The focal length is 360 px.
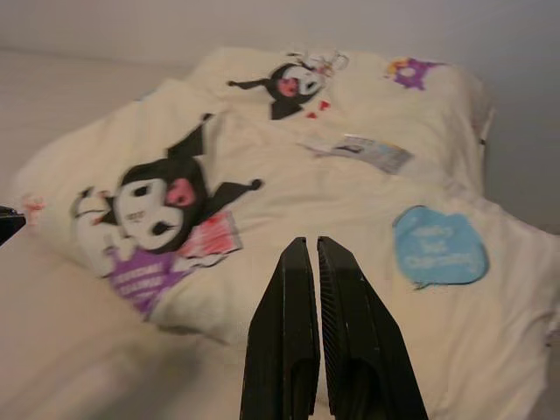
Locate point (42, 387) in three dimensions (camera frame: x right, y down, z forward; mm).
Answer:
(-238, 182, 359)

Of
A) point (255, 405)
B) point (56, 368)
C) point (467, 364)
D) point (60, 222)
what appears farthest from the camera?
point (60, 222)

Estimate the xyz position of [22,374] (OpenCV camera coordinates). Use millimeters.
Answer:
(-266, 174, 370)

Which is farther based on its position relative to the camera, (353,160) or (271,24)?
(271,24)

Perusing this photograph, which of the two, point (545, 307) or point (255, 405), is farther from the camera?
point (545, 307)

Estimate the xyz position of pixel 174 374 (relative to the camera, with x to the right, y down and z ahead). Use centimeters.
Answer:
(-10.6, 17.1, 36.1)

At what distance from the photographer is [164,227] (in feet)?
1.322

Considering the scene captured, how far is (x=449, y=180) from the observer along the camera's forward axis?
45.1 cm

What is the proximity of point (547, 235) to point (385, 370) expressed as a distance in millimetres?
347

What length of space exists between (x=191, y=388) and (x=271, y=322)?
32.6cm

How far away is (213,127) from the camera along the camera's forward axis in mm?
502

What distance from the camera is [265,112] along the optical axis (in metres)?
0.659

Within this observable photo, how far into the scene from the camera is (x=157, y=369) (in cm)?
36.5

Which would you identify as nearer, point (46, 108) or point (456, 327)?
point (456, 327)

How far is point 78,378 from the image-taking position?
14.29 inches

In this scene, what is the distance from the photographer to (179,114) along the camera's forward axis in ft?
1.727

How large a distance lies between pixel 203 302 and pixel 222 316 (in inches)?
0.94

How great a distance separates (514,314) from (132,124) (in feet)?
1.676

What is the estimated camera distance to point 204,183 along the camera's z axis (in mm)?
453

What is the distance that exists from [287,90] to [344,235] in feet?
1.457

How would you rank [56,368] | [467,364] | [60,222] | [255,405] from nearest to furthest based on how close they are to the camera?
[255,405] → [467,364] → [56,368] → [60,222]

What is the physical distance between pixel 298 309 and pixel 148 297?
1.114 ft

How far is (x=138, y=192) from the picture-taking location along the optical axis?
436 mm
